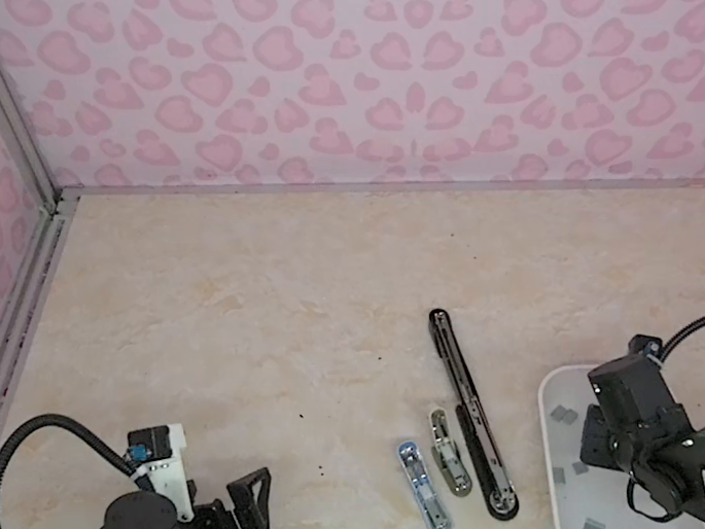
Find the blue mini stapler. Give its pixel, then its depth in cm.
(421, 485), 90.1 cm
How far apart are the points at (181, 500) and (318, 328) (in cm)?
38.6
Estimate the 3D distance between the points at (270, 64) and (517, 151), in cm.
40.6
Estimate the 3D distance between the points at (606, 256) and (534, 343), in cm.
20.3
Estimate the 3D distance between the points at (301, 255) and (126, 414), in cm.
33.2
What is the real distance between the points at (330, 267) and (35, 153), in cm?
49.6
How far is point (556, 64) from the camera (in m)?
1.097
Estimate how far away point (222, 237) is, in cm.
118.4
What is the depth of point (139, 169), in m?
1.237
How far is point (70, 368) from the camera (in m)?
1.033
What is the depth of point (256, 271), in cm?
113.4
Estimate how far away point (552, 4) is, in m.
1.034
